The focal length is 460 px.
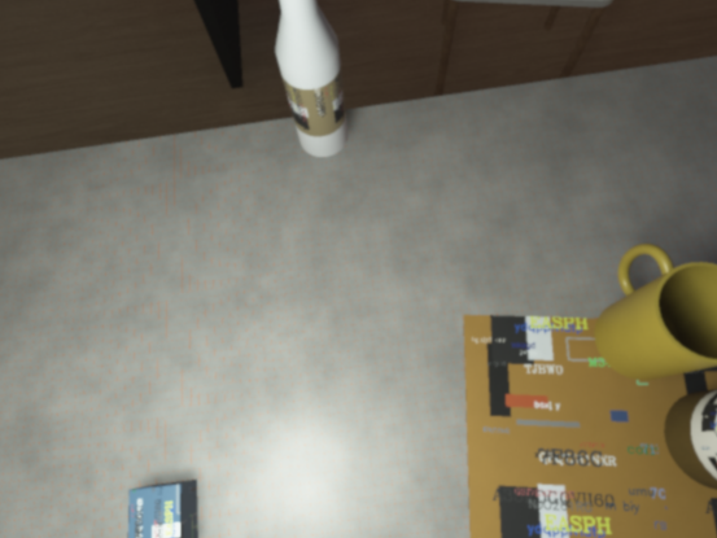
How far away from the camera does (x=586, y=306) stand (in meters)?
0.488

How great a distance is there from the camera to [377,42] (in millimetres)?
1807

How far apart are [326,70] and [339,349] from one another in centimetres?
27.4

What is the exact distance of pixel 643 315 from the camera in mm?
388

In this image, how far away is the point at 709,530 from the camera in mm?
412

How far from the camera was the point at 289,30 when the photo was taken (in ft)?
1.344

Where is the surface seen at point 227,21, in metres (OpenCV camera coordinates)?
(-0.459, -0.863, 1.643)

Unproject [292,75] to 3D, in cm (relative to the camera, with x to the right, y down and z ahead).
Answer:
(-6.3, -18.2, 44.5)

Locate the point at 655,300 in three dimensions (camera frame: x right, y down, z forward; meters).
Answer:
(0.235, 0.025, 0.374)

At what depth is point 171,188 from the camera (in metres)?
0.560

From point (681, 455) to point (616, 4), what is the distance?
6.360ft

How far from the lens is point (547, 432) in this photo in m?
0.445

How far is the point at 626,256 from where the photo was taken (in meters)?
0.445

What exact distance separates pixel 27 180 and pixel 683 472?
78.5 centimetres

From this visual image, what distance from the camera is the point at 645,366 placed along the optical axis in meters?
0.417
